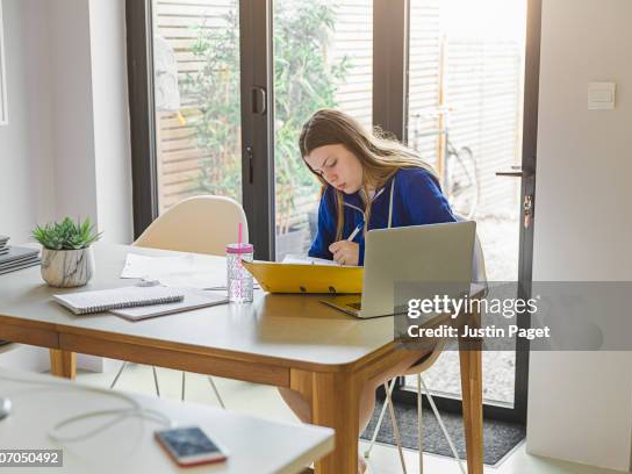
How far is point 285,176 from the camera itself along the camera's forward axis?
4119mm

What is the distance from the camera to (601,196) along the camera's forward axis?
3224mm

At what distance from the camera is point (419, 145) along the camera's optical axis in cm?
377

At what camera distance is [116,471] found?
4.61ft

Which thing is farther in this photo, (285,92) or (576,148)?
(285,92)

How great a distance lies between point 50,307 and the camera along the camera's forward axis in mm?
2527

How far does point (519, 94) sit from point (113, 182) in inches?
72.2

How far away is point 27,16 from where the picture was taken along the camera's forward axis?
4.18 m

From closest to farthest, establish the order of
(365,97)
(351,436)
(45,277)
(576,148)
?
(351,436) → (45,277) → (576,148) → (365,97)

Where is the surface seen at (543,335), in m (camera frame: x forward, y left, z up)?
(3.44, -0.78, -0.34)

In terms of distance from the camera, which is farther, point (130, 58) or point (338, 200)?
point (130, 58)

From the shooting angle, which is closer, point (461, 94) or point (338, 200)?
point (338, 200)

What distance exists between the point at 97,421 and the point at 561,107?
216cm

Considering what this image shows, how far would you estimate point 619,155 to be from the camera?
3180mm

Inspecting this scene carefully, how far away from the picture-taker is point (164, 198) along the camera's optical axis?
444 centimetres

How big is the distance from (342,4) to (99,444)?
106 inches

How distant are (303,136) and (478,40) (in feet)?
3.30

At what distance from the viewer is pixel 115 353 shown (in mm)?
2319

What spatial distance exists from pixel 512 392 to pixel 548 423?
12.4 inches

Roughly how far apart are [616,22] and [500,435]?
58.8 inches

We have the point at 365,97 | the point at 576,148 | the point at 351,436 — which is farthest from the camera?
the point at 365,97

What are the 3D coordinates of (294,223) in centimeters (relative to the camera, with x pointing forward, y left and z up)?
(415, 9, 6)

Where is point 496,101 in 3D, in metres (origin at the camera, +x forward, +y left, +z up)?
(3.60, -0.65, 0.49)
